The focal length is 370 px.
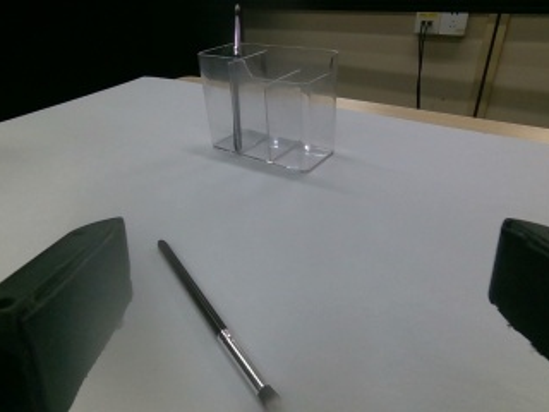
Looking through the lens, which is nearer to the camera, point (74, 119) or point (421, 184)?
point (421, 184)

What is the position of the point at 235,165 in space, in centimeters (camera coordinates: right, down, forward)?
(-3.9, -4.1, 37.7)

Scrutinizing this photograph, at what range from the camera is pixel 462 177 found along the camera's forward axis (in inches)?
12.99

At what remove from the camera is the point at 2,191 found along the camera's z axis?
359 millimetres

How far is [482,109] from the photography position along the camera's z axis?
136.6 cm

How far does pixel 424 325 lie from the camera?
20.2cm

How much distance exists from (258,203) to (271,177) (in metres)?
0.04

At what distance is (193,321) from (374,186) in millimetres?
195

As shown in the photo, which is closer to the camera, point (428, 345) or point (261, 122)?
point (428, 345)

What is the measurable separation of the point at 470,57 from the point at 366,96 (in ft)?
1.36

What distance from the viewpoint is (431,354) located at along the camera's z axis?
188 mm

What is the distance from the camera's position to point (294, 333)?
0.20 meters

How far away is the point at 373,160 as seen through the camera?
14.46 inches

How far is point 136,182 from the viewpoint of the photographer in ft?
1.18

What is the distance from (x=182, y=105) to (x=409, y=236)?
0.40 m

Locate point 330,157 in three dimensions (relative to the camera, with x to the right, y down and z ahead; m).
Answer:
(0.057, -0.050, 0.378)

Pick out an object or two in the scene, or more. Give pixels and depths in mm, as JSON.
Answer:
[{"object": "organizer", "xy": [273, 107], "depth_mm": 336}]

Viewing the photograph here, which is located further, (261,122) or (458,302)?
(261,122)
